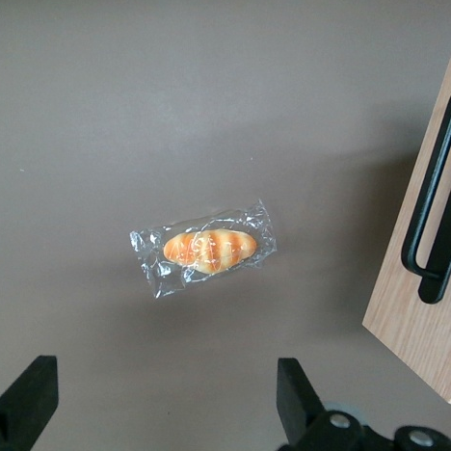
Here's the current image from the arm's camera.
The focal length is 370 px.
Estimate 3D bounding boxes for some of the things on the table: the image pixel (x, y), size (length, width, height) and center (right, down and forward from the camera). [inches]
- plastic wrapped bread: [172, 258]; [7.6, 3.6, 1.5]; [-1.0, 1.3, 20.2] in

